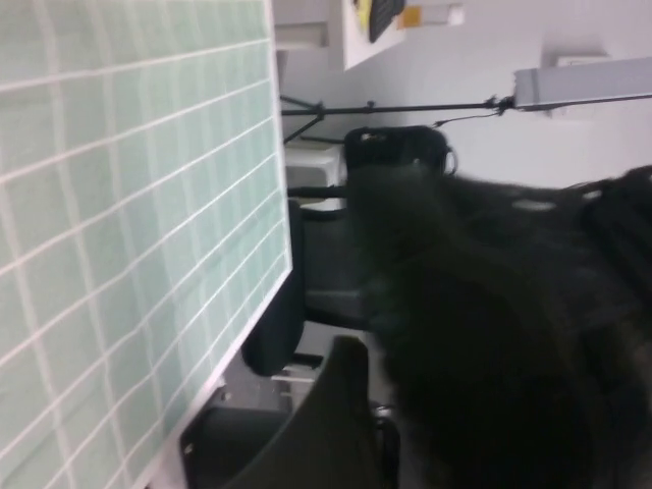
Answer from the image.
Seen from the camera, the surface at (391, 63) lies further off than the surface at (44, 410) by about 2.04 meters.
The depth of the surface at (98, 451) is 0.35 meters.
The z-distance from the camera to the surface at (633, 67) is 1.78 meters.
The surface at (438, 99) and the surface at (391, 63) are 0.22 meters apart.
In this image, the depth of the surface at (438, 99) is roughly 2.36 meters.
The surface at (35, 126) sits 0.29 meters from the camera.
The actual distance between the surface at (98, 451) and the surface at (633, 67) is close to 1.87 meters.
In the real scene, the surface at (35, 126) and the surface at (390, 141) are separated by 1.92 meters, point to point.
